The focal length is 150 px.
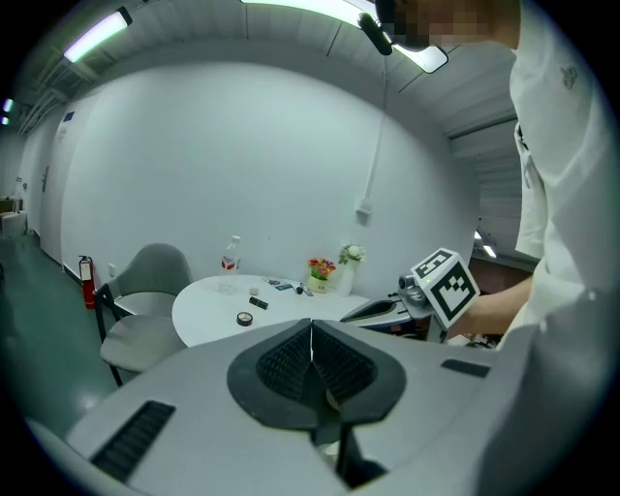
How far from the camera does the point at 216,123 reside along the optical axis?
639 mm

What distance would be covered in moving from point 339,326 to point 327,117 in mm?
1155

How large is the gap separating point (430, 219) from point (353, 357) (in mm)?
1538

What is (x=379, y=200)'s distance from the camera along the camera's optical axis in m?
0.956

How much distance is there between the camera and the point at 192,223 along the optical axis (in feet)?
2.327

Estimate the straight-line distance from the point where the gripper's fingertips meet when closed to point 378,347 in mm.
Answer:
55

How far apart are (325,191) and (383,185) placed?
0.456 m

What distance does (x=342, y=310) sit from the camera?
2.287ft

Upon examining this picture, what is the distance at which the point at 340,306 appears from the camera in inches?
29.16

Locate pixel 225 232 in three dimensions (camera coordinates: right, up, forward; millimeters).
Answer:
(-483, 85, 765)

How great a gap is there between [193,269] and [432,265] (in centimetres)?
105.2

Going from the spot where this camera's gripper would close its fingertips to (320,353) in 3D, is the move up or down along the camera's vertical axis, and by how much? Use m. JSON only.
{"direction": "down", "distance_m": 0.022}

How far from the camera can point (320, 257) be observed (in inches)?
36.16

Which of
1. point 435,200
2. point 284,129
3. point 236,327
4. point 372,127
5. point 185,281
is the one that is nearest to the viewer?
point 236,327

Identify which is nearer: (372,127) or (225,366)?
(225,366)

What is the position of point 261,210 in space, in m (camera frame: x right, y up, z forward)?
(-0.278, 0.212, 0.795)

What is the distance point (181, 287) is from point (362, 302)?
1.088 metres

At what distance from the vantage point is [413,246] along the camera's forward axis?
3.593 feet

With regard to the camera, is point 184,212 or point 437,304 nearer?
point 437,304

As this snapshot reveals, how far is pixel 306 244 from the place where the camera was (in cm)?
88.6

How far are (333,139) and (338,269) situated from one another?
0.861 metres

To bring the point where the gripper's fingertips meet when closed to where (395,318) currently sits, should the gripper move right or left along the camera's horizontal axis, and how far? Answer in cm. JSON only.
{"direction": "right", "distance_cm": 10.2}

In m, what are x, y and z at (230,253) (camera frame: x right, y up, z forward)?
(-0.291, -0.020, 0.495)

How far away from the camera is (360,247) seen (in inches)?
33.07

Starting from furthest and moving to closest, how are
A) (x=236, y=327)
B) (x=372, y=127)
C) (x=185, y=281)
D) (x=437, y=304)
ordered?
(x=372, y=127) → (x=185, y=281) → (x=236, y=327) → (x=437, y=304)

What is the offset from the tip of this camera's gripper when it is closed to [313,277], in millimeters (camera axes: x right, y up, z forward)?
(12, -120, 727)
